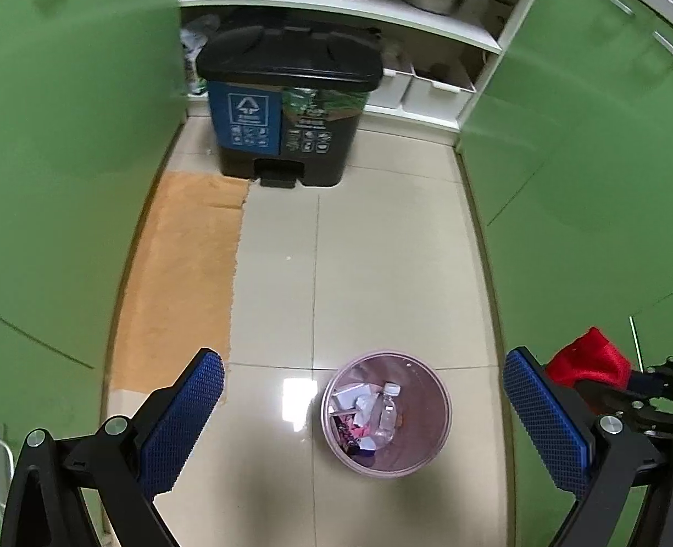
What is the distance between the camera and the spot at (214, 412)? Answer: about 63.0 centimetres
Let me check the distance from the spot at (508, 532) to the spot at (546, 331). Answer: about 51.6 centimetres
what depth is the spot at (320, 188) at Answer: about 92.0 centimetres
